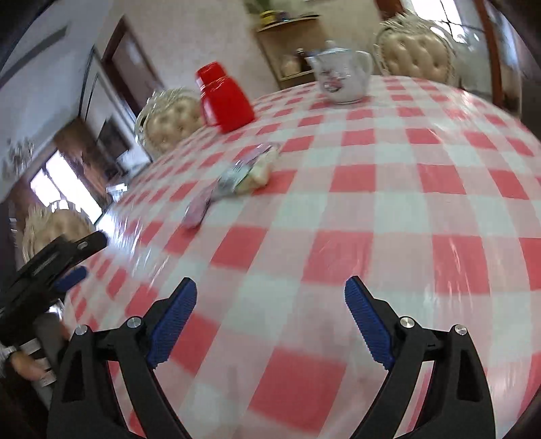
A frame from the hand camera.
Is the point at (288, 180) nearer the camera than the point at (414, 266), or is it the reverse? the point at (414, 266)
i need the depth for the point at (146, 159)
A rough figure will do. approx. 264 centimeters
Can you measure the point at (146, 159) to the point at (288, 180)? A rough figure will do. approx. 318 centimeters
nearer the camera? the point at (154, 198) or the point at (156, 234) the point at (156, 234)
